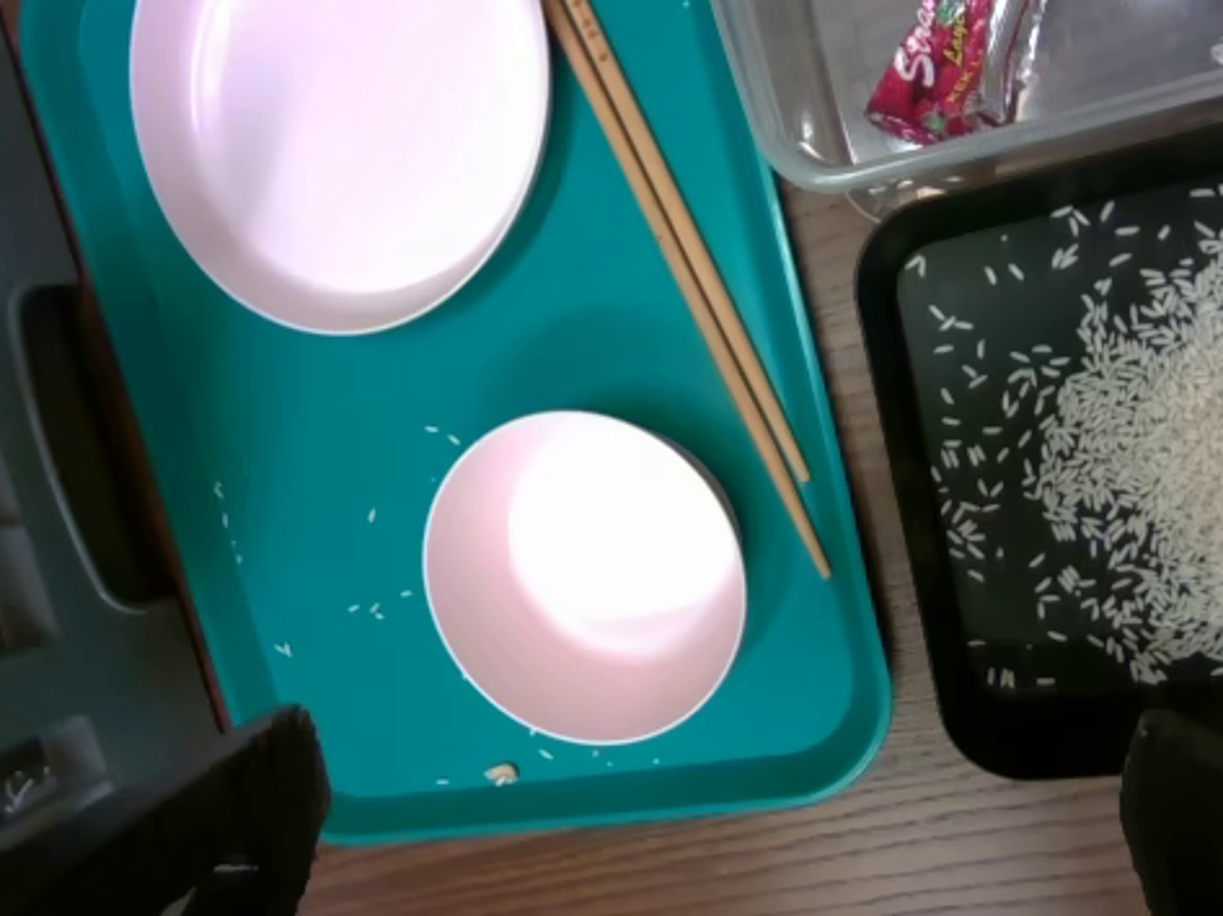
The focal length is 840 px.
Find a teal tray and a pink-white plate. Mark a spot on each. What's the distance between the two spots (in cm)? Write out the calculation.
Teal tray: at (288, 415), depth ≈ 36.5 cm
Pink-white plate: at (580, 544), depth ≈ 33.4 cm
Gap in the image plane ≈ 14.3 cm
Depth gap = 36.5 − 33.4 = 3.1 cm
Total distance = √(gap in the image plane² + depth gap²) = √(14.3² + 3.1²) = 14.6 cm
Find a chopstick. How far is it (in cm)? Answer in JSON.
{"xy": [707, 319], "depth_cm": 30.6}
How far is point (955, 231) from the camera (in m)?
0.280
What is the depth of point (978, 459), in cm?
28.9
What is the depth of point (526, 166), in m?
0.307
